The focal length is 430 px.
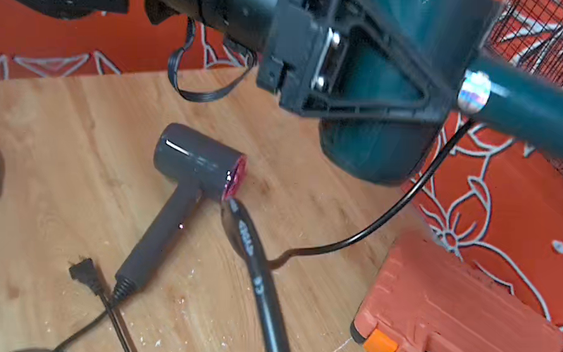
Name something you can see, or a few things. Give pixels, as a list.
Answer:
- black cord (271, 321)

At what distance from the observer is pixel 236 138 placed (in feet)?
2.271

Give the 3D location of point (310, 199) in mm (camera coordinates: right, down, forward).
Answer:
(44, 35, 627)

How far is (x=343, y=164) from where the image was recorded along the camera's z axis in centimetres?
24.9

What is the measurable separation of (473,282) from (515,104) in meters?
0.388

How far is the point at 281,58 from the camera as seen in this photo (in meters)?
0.230

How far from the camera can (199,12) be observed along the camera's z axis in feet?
0.843

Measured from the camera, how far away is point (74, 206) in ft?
1.808

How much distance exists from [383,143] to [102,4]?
0.169 m

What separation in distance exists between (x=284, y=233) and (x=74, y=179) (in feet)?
0.929

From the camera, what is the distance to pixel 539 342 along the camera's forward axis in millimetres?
500

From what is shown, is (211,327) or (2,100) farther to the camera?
(2,100)

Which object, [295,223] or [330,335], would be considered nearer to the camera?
[330,335]

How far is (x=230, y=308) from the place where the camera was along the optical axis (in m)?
0.485

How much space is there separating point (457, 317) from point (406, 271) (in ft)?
0.262

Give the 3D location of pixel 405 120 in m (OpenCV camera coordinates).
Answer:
(0.066, -0.026, 0.226)

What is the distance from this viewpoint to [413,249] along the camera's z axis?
56.5cm

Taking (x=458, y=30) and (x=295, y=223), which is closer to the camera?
(x=458, y=30)
